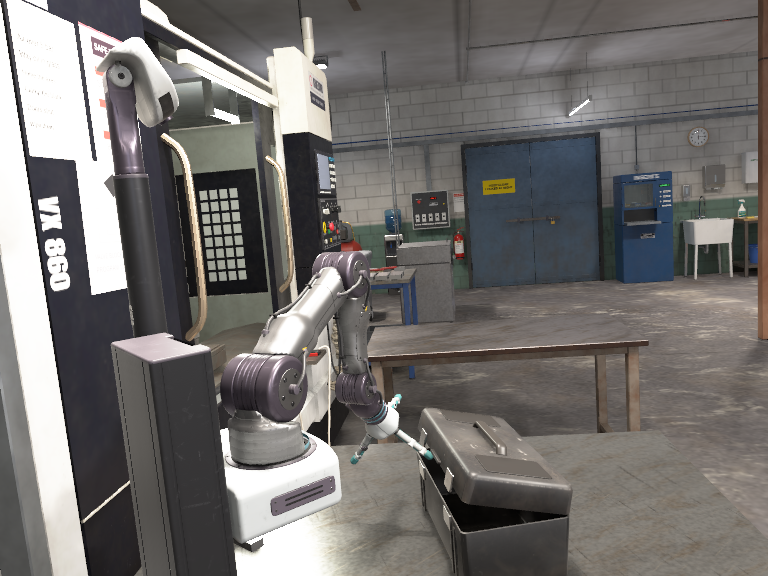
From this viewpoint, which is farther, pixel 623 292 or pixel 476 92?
pixel 476 92

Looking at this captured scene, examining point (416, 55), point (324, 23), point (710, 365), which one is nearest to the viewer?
point (710, 365)

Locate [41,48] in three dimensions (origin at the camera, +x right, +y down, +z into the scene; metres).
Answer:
(-0.694, -0.486, 1.271)

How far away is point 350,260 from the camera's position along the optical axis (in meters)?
1.146

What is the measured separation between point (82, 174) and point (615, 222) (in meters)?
9.375

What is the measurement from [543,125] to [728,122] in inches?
106.81

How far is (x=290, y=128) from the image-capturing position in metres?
2.958

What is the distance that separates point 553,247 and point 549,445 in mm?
8545

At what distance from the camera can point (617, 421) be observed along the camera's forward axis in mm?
3968

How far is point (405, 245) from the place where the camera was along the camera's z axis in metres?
7.278

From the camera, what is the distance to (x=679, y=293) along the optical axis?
8270 millimetres

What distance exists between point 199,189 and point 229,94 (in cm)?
141.9

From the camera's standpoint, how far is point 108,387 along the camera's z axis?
1.434 meters

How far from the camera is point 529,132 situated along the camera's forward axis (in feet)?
31.926

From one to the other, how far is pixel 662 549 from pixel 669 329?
18.368 ft

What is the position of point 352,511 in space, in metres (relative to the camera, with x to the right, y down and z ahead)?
(-0.074, 0.525, 1.474)

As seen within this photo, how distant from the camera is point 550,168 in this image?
9778 mm

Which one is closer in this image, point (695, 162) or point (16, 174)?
point (16, 174)

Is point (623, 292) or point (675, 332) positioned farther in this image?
point (623, 292)

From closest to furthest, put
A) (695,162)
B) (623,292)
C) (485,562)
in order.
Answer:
(485,562) < (623,292) < (695,162)

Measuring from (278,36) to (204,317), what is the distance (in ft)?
17.377

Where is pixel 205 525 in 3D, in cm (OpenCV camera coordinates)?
(-23.9, 31.8, 84.0)

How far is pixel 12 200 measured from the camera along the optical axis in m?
1.164
